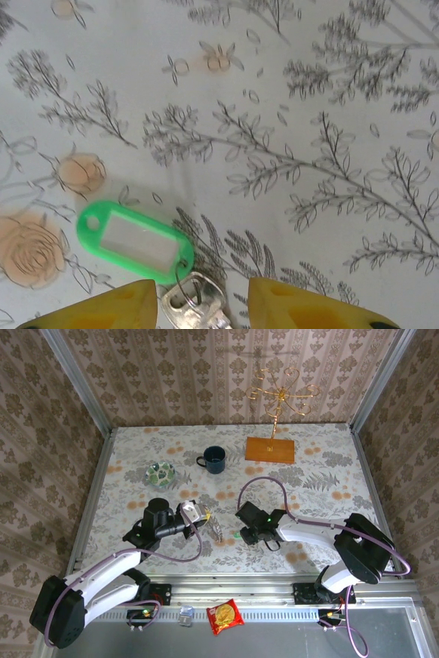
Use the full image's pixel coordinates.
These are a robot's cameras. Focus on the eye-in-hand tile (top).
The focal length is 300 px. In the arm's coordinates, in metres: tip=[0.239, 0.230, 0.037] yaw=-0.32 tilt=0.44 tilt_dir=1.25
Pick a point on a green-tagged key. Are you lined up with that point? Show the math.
Green-tagged key: pixel (138, 241)
Spot straight below the gripper: (202, 269)
Error right in the picture ~ -0.025 m
Error up in the picture ~ 0.012 m
Picture right, in the arm's axes = (cos(yaw), sin(yaw)) = (cos(-0.32), sin(-0.32)) = (0.949, -0.315)
Picture up, in the arm's axes = (-sin(yaw), cos(yaw)) = (0.315, 0.949)
Move = error right * picture right + error up * picture up = -0.025 * (0.949, -0.315) + 0.012 * (0.315, 0.949) = (-0.020, 0.019) m
New position = tip + move = (0.239, 0.230) + (-0.020, 0.019) = (0.219, 0.249) m
Distance to move = sqrt((-0.020)**2 + 0.019**2) = 0.028 m
Lined up (within 0.02 m)? 0.028 >= 0.02, so no
